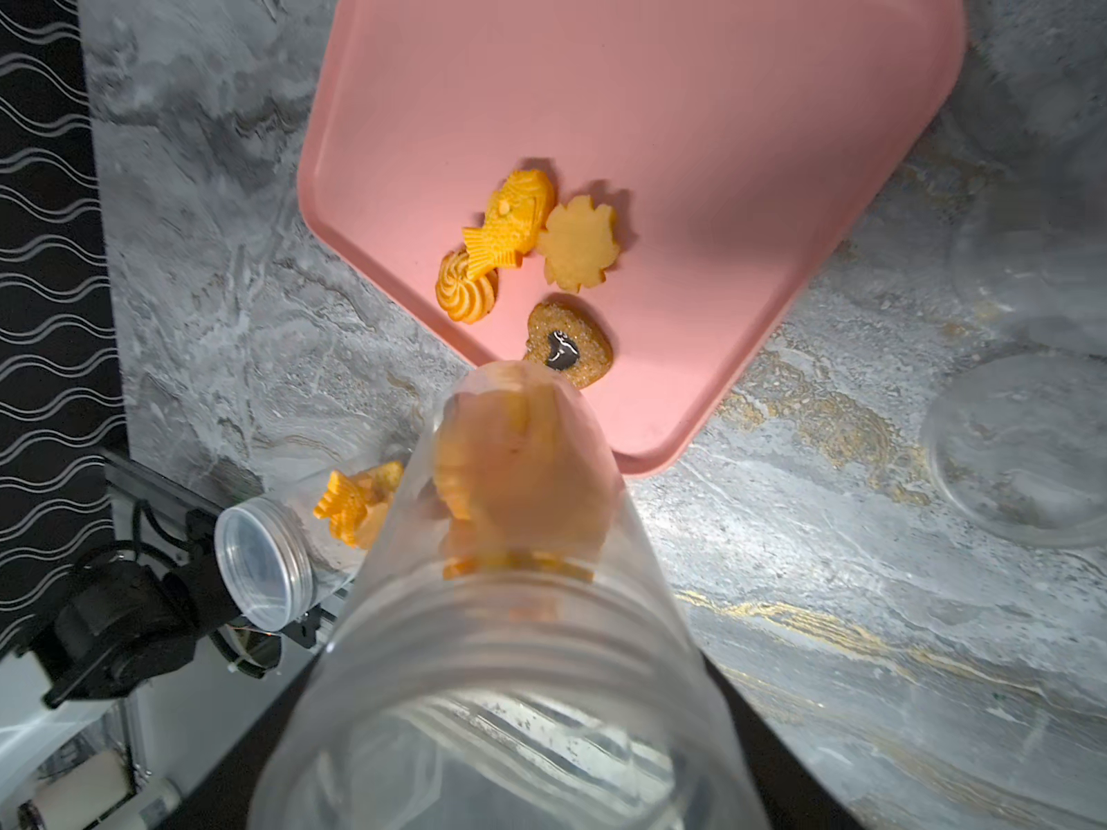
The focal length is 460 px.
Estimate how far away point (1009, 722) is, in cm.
19.4
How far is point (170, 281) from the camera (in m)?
0.459
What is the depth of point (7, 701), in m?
0.321
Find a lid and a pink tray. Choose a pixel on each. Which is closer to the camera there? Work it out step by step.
Lid: pixel (1054, 442), depth ≈ 17.4 cm
Pink tray: pixel (736, 116), depth ≈ 20.4 cm
Depths: 17.4 < 20.4
Closer to the camera: lid
